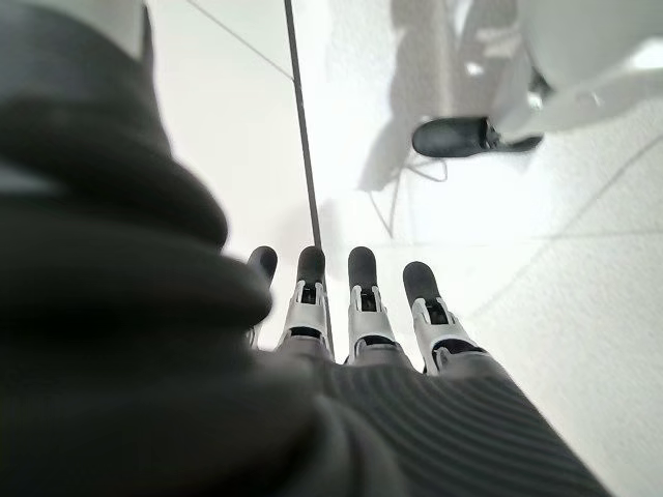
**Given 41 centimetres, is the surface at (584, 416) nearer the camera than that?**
no

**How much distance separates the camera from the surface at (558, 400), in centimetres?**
roughly 51.8 centimetres

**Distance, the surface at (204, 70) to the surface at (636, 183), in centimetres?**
roughly 60.4 centimetres

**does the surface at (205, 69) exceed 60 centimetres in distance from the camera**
no

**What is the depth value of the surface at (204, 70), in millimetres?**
roughly 306 millimetres

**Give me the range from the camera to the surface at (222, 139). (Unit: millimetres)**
roughly 327 millimetres

